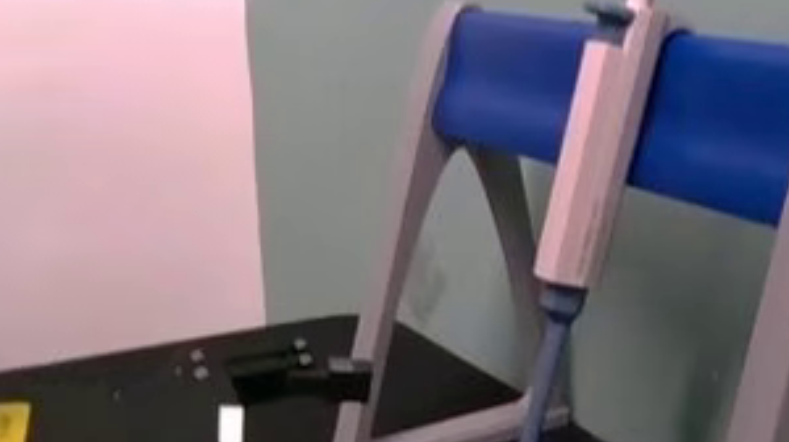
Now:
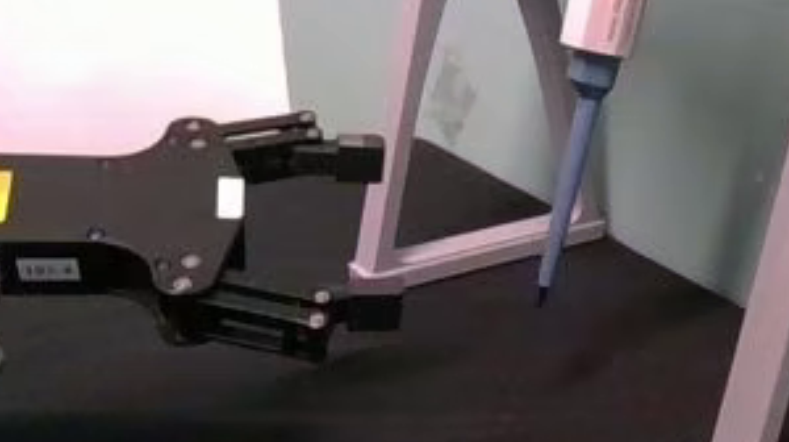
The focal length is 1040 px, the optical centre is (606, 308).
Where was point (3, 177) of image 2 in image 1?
[22, 409]
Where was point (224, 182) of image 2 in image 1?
[225, 411]
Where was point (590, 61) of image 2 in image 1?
[560, 292]
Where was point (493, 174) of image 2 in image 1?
[462, 358]
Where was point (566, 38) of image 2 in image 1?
[540, 269]
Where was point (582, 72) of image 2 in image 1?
[553, 300]
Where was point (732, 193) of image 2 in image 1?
[690, 390]
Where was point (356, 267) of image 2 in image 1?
out of view
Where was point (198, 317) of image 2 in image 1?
out of view
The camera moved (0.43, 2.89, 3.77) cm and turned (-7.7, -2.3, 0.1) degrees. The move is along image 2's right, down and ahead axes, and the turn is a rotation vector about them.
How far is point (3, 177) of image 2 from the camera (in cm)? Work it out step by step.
Match in image 1: (22, 409)
Lens distortion: small
Corrected for the turn = (22, 409) rotated by (7.7, 2.3, -0.1) degrees = (78, 269)
Shift in y = 269 - 177 = 92 px
Pixels from centre = 269 - 308 = -39 px
Depth = (focal length × move down - pixels from centre × move ahead) / shift = (1040 × 2.89 - (-39) × 3.77) / 92 = (3005.6 - (-147.03)) / 92 = 3152.63 / 92 = 34.3 cm
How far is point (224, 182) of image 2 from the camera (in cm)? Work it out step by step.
Match in image 1: (225, 411)
Lens distortion: small
Corrected for the turn = (225, 411) rotated by (7.7, 2.3, -0.1) degrees = (273, 271)
Shift in y = 271 - 182 = 89 px
Pixels from centre = 271 - 308 = -37 px
Depth = (focal length × move down - pixels from centre × move ahead) / shift = (1040 × 2.89 - (-37) × 3.77) / 89 = (3005.6 - (-139.49)) / 89 = 3145.09 / 89 = 35.3 cm
